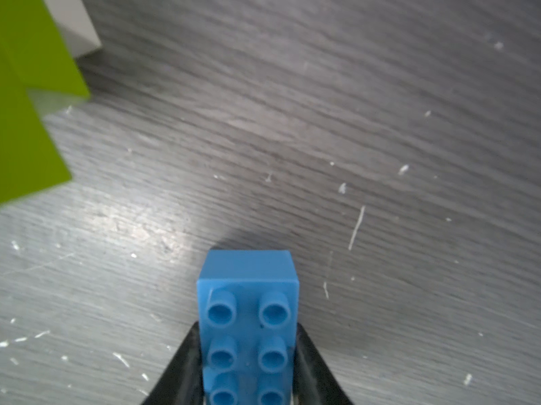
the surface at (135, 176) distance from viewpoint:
76 millimetres
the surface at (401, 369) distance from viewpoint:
103 millimetres
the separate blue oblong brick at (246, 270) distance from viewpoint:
75 millimetres
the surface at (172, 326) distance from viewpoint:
93 millimetres
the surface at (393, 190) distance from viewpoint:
82 millimetres
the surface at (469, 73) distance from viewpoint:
73 millimetres
